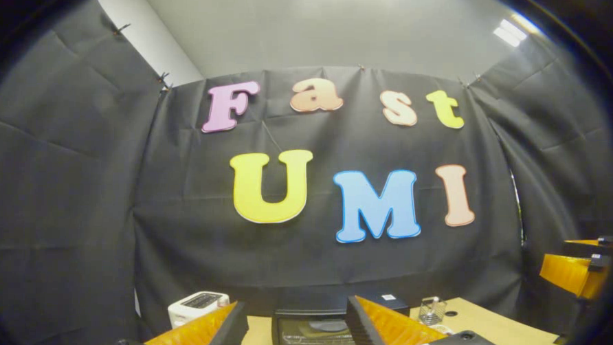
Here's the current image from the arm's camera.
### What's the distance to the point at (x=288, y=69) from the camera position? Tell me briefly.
Roughly 1258 millimetres from the viewpoint.

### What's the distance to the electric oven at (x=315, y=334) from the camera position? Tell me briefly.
Roughly 407 millimetres from the viewpoint.

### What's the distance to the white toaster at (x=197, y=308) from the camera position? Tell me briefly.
Roughly 458 millimetres from the viewpoint.

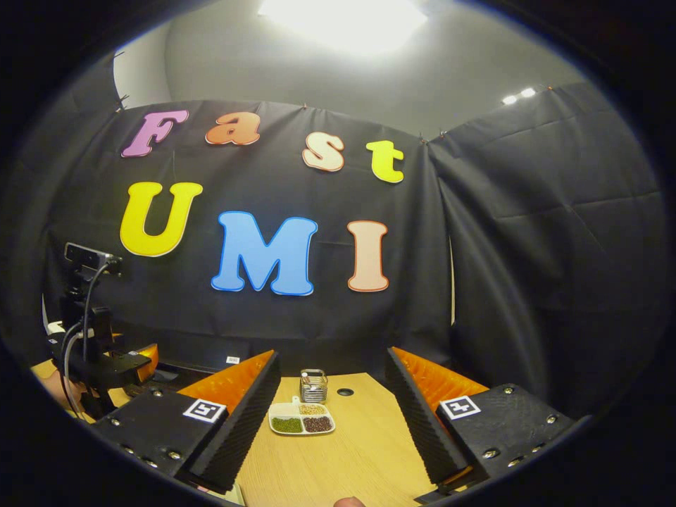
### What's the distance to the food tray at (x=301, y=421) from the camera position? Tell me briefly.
Roughly 388 millimetres from the viewpoint.

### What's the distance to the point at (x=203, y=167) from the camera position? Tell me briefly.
Roughly 671 millimetres from the viewpoint.

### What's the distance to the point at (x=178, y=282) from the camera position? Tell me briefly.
Roughly 595 millimetres from the viewpoint.

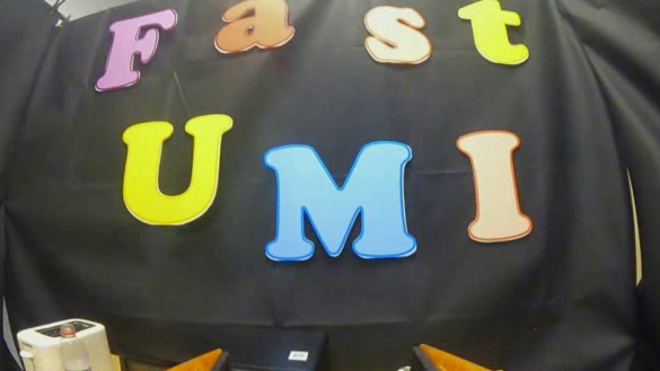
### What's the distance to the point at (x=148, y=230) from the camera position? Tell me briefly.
Roughly 837 millimetres from the viewpoint.

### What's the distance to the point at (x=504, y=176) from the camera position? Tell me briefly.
Roughly 791 millimetres from the viewpoint.

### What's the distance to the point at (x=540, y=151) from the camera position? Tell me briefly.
Roughly 798 millimetres from the viewpoint.

